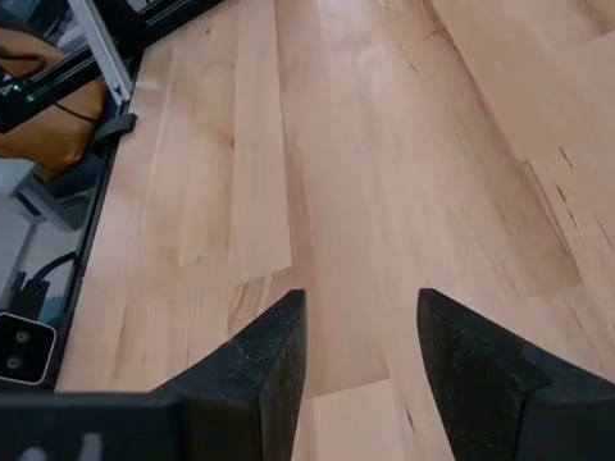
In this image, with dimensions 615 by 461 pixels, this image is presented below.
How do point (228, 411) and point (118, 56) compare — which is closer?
point (228, 411)

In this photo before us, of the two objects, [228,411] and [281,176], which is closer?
[228,411]

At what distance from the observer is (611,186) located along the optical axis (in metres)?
0.187

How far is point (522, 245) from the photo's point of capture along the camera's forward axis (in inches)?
7.57

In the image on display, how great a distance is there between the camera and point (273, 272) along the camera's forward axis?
0.255 metres

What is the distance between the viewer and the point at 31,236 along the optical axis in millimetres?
1768

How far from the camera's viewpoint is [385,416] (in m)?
0.182

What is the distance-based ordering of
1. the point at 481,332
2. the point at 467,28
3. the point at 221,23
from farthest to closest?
the point at 221,23 → the point at 467,28 → the point at 481,332

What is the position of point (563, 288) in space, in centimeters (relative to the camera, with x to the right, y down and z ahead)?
(11.1, 2.5, 17.4)

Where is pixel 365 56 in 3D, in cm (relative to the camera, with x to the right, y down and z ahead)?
(4.6, -13.6, 32.4)

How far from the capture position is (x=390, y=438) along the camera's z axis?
0.579 feet

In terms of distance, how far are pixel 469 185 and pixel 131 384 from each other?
0.235 metres

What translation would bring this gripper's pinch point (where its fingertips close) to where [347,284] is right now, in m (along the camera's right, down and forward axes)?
(0.007, 0.010, 0.118)

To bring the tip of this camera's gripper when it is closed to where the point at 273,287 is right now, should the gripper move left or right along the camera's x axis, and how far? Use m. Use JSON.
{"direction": "left", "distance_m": 0.036}

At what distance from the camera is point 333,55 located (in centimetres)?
34.5

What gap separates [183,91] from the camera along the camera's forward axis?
436 mm

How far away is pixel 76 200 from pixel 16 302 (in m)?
0.921

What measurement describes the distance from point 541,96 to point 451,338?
20.4 cm

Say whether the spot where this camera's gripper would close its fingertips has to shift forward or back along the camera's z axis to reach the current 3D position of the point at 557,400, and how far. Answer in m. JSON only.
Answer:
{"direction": "back", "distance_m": 0.055}

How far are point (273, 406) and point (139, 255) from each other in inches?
11.36

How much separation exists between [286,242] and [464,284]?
11.3 cm

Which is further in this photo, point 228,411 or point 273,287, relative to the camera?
point 273,287

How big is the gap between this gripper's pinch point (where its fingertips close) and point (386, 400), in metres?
0.098

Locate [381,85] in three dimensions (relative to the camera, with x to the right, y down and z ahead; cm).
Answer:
(5.4, -10.5, 29.9)

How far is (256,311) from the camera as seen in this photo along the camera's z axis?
0.806 feet

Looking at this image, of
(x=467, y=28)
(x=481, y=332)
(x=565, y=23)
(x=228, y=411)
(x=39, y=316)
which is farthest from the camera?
(x=39, y=316)

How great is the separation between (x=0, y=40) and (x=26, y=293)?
1.080m
